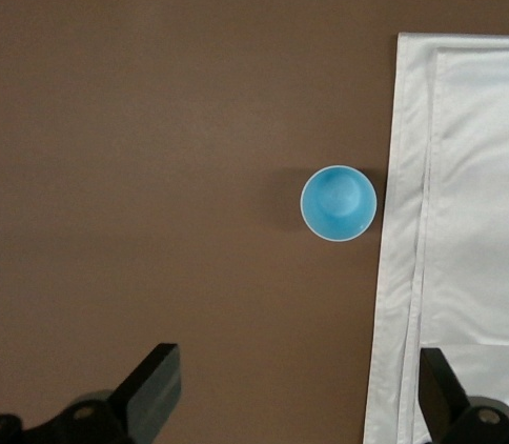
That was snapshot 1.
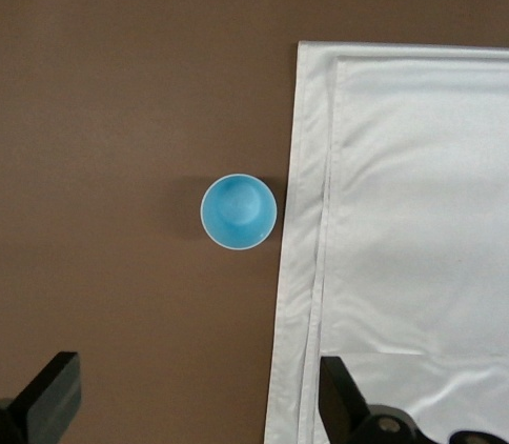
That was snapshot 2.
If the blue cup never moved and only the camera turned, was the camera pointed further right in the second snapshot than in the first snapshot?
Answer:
yes
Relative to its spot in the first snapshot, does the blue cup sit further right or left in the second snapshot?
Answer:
left
